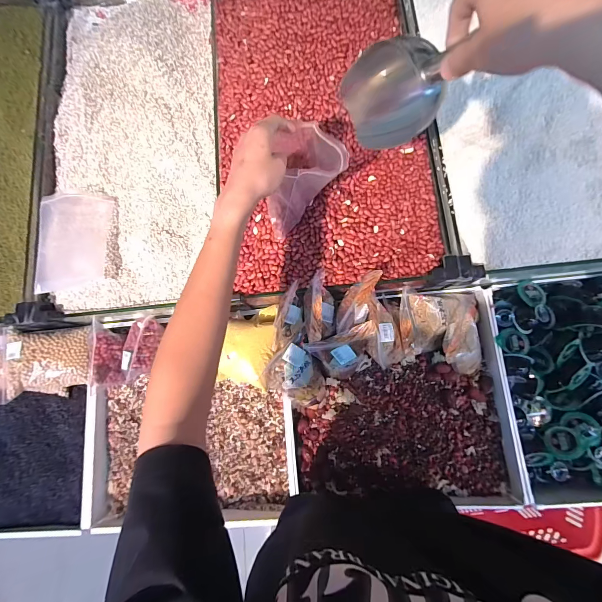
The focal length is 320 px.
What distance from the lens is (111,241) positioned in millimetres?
649

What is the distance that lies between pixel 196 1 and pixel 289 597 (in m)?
1.115

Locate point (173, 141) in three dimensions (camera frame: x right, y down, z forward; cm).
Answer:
(-26.7, -33.5, 66.9)

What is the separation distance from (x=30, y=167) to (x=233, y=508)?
0.857 metres

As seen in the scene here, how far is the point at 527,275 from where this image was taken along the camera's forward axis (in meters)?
0.638

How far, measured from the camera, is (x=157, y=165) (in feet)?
2.198

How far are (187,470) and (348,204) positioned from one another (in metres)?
0.503

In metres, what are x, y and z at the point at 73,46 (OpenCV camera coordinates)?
(-0.554, -0.620, 0.770)

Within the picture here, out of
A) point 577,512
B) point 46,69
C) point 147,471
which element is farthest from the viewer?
point 577,512

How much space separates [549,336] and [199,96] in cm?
87.2

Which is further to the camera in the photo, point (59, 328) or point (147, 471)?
point (59, 328)

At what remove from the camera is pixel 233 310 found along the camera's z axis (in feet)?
2.124

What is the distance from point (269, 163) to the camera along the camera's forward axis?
14.05 inches

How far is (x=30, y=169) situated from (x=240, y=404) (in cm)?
68.9

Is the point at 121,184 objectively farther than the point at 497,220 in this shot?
Yes

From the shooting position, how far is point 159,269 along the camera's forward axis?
2.066ft

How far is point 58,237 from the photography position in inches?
25.61

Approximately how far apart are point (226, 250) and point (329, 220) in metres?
0.299

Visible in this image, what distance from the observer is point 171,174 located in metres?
0.672

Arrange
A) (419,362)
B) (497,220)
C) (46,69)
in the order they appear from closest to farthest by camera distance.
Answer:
(497,220) < (419,362) < (46,69)

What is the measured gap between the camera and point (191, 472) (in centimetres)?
25.8

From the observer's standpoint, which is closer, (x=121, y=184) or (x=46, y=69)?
(x=121, y=184)

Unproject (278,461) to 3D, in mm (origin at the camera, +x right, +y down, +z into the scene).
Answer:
(-47, 338, 684)
